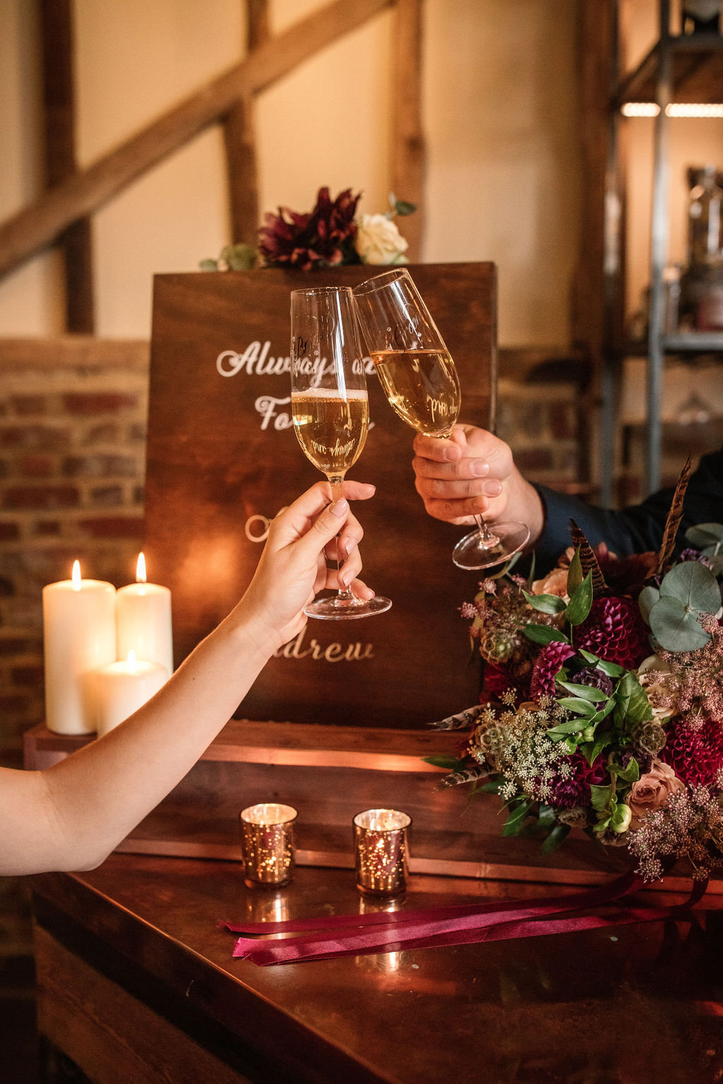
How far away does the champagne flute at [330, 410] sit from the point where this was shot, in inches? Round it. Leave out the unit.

40

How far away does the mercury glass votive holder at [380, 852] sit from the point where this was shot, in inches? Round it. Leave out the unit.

41

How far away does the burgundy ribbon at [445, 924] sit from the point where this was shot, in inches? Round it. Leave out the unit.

39

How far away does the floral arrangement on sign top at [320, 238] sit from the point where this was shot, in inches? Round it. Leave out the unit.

49

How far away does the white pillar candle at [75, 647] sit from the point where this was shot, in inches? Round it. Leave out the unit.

47

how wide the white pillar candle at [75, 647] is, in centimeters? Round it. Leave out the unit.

6

